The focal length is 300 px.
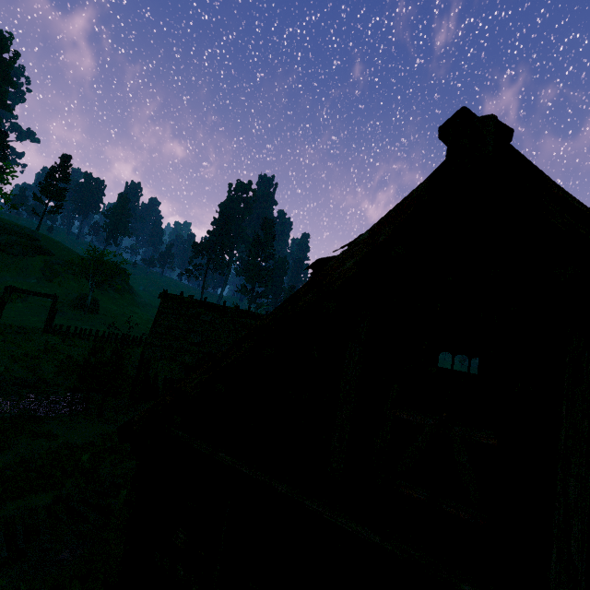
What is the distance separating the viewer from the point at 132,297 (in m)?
62.9

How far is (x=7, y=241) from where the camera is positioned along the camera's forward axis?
4772cm

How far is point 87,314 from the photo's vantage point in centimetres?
4369

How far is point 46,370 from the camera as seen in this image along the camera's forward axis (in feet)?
74.9

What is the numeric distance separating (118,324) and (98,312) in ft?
15.9

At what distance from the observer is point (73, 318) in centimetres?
4044

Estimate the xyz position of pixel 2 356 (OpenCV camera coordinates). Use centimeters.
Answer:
(-2200, 461, 2217)

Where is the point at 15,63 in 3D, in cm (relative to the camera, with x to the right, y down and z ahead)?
(-6147, -5094, 6481)

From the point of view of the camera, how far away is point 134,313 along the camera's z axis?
55281 mm

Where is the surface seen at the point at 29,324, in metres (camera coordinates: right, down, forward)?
(-28.12, 3.08, 31.30)

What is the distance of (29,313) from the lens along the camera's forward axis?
120ft

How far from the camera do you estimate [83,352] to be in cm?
2778

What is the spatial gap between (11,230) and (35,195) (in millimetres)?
9508

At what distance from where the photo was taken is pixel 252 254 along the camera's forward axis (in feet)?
253
